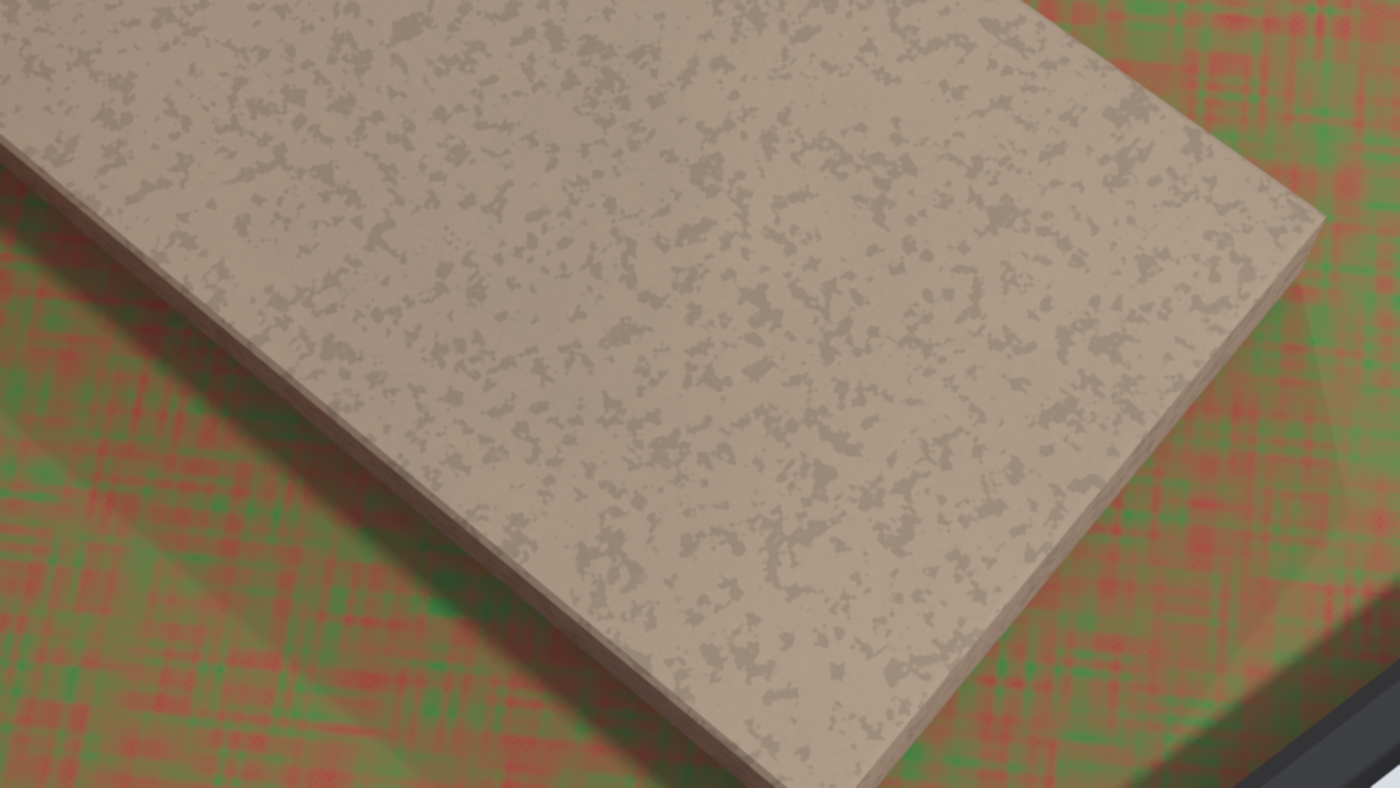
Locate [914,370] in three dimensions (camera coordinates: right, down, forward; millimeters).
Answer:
(26, -3, 295)

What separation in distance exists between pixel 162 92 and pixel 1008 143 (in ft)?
0.350

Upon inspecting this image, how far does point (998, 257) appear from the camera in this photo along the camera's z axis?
0.981 feet

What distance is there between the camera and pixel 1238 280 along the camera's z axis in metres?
0.296

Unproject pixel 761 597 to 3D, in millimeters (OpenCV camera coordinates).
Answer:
(7, 24, 287)

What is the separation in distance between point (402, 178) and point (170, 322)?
4.1cm

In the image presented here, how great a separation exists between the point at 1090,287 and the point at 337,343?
91 mm

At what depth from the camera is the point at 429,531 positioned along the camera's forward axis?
31.3 cm

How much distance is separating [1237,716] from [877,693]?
48 mm

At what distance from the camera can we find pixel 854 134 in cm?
30.5

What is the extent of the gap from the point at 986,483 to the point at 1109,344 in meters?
0.023

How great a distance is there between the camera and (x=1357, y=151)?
323mm

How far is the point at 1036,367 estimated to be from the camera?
29.4 cm

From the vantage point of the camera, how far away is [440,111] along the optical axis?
309 mm

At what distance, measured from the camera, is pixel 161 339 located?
1.062 ft

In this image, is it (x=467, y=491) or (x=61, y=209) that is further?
(x=61, y=209)

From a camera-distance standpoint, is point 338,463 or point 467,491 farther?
point 338,463

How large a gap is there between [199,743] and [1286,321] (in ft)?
0.483

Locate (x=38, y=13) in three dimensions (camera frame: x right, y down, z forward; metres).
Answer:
(-0.085, -0.049, 0.317)

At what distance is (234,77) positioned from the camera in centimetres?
31.2

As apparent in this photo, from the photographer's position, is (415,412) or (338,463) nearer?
(415,412)
